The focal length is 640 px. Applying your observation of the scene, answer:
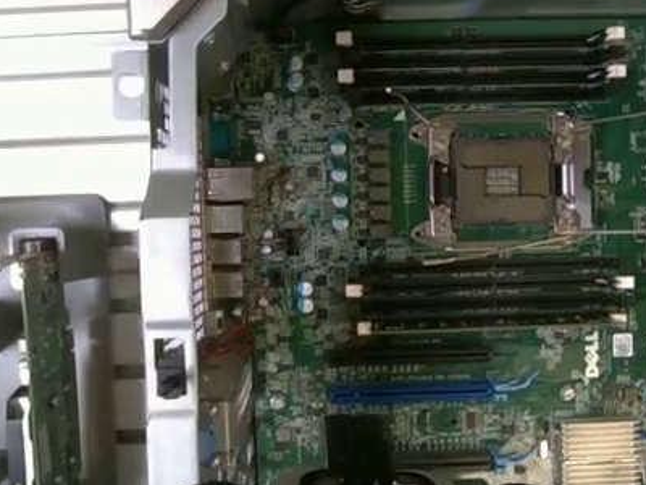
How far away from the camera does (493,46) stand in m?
0.353

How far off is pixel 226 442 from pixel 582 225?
0.730 feet

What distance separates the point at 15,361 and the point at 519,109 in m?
0.326

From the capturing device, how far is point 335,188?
1.165 feet

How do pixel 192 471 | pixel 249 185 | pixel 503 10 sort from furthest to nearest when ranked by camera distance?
pixel 503 10
pixel 249 185
pixel 192 471

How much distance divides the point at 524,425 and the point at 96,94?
0.313 m

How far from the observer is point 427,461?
1.165 feet

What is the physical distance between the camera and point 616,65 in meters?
0.342

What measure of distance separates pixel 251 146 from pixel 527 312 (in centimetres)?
17.9

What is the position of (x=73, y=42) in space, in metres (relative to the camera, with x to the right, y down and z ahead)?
(-0.148, -0.118, 0.370)

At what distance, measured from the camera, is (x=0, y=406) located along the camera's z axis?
1.207 feet

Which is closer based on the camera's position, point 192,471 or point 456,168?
point 192,471

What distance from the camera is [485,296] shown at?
35.6 cm

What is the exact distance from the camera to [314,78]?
13.92 inches

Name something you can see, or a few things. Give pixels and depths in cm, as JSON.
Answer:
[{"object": "motherboard", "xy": [515, 219], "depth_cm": 35.6}, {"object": "gpu", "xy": [50, 393], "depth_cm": 31.4}]

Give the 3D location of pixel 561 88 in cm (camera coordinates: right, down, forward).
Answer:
(13.2, -8.5, 35.4)

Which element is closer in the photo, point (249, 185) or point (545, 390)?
point (249, 185)

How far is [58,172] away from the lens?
0.373m
